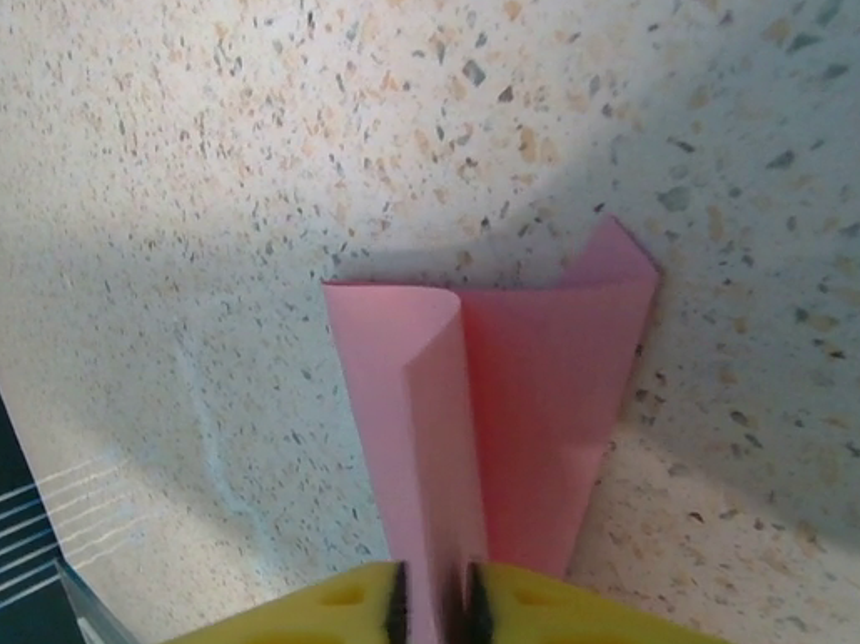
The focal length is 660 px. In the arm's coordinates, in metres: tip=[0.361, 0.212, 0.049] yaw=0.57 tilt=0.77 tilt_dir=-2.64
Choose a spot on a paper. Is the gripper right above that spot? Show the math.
Paper: pixel (545, 396)
Where the gripper would land: (583, 483)
Error right in the image: about -0.008 m
Error up in the image: about 0.015 m
Image right, in the arm's axes = (cos(yaw), sin(yaw)) = (cos(0.57), sin(0.57)) = (0.842, 0.540)
Image up, in the arm's axes = (-sin(yaw), cos(yaw)) = (-0.540, 0.842)
Move = error right * image right + error up * image up = -0.008 * (0.842, 0.540) + 0.015 * (-0.540, 0.842) = (-0.015, 0.008) m
New position = tip + move = (0.361, 0.212) + (-0.015, 0.008) = (0.346, 0.220) m
Length of the move = sqrt((-0.015)^2 + 0.008^2) = 0.017 m
Lined up (within 0.02 m)? 0.017 < 0.02, so yes
